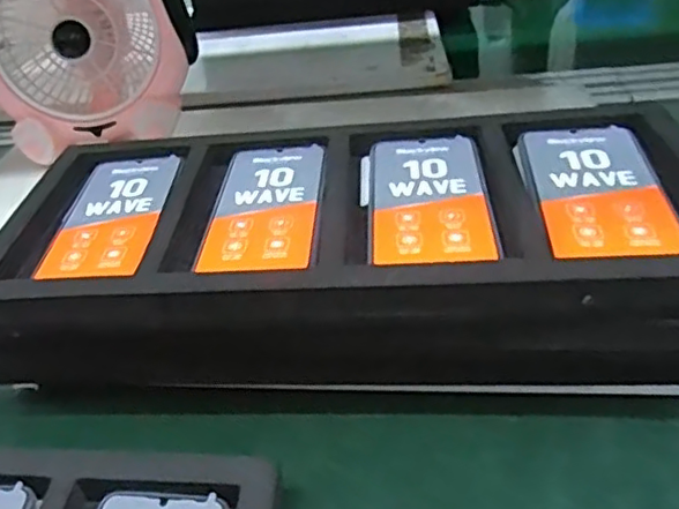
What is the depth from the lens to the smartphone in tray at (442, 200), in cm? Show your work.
Edge pixels: (368, 223), (494, 224)
Actual size across the view ≈ 8.8 cm
Size in pixels = √((494 − 368)² + (224 − 223)²) = 126 px
Focal length ≈ 700 px
Depth = focal length × actual size / size in pixels = 700 × 8.8 / 126 = 48.9 cm
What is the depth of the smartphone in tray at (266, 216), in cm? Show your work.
Edge pixels: (193, 270), (322, 148)
Actual size across the view ≈ 13.0 cm
Size in pixels = √((322 − 193)² + (270 − 148)²) = 178 px
Depth = focal length × actual size / size in pixels = 700 × 13.0 / 178 = 51.1 cm
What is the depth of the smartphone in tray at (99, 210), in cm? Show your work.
Edge pixels: (33, 278), (180, 158)
Actual size across the view ≈ 14.3 cm
Size in pixels = √((180 − 33)² + (278 − 158)²) = 190 px
Depth = focal length × actual size / size in pixels = 700 × 14.3 / 190 = 52.7 cm
